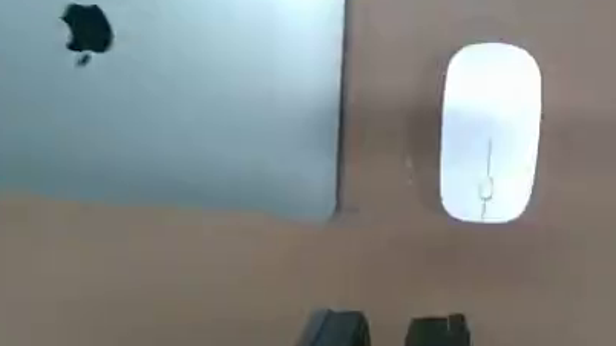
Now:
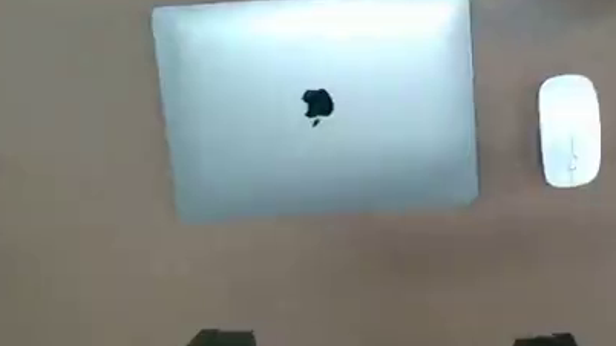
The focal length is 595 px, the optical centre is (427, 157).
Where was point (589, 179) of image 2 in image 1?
[510, 217]
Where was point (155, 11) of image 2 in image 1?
out of view
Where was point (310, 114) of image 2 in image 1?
[74, 45]
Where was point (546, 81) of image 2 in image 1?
[462, 50]
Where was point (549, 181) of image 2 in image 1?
[448, 209]
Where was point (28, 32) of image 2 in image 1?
out of view
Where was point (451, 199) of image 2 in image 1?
[289, 210]
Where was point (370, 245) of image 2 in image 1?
[161, 259]
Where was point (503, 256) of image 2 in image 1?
[363, 305]
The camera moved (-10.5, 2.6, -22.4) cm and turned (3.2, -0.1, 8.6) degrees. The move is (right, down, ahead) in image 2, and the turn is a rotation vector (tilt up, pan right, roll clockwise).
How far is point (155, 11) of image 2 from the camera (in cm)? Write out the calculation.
Match in image 1: out of view, so can't triangulate
Depth: about 56.7 cm
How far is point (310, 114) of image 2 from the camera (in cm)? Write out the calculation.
Match in image 1: (74, 45)
Lens distortion: small
Without the rotation = (74, 45) rotated by (-3.2, 0.1, -8.6) degrees = (67, 132)
Shift in x = 67 - 310 = -243 px
Pixels from centre = 67 - 427 = -360 px
Depth = (focal length * move right - pixels from centre * move ahead) / shift = (595 * (-10.5) - (-360) * (-22.4)) / (-243) = (-6247.5 - 8064) / (-243) = -14311.5 / (-243) = 58.9 cm
